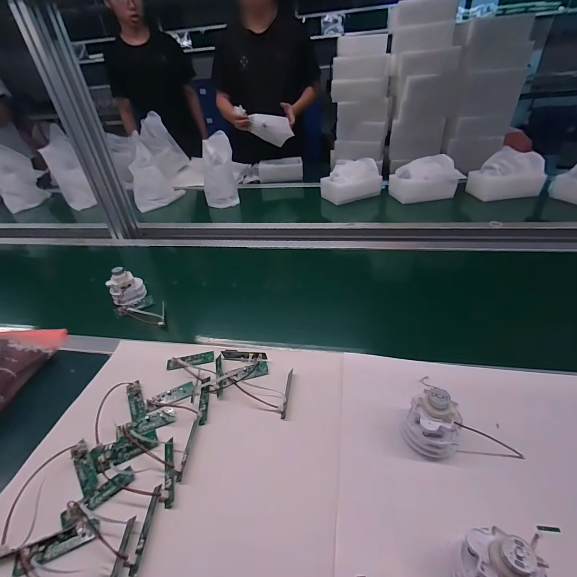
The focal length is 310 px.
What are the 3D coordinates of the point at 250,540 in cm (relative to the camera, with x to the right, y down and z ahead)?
(-4.3, 28.3, 34.8)

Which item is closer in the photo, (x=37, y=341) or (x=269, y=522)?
(x=269, y=522)

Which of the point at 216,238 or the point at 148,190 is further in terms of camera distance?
the point at 148,190

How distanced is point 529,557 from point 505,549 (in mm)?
16

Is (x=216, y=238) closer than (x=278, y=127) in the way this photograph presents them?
Yes

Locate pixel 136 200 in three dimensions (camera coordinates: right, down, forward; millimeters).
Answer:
(-658, -381, 1336)

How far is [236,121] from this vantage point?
141.7cm

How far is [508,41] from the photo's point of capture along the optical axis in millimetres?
1061

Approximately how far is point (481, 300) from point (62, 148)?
6.529 feet

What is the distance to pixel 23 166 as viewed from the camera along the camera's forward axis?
1438mm

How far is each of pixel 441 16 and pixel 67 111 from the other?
1.27 metres

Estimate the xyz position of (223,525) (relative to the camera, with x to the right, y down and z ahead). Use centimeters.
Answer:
(-7.6, 27.6, 36.0)

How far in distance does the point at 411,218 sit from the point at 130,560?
119.6cm

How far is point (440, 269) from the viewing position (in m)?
1.59

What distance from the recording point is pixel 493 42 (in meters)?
1.08

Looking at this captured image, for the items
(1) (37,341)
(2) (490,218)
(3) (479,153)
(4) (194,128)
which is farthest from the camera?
(4) (194,128)

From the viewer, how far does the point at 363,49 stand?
1.36m

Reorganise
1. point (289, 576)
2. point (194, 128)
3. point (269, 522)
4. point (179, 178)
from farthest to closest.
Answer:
point (194, 128)
point (179, 178)
point (269, 522)
point (289, 576)

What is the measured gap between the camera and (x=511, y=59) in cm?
108.3

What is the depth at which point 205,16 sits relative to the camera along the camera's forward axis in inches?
62.17

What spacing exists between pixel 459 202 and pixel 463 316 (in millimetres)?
685

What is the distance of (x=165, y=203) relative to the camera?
4.236 ft

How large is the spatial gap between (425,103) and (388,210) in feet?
1.42
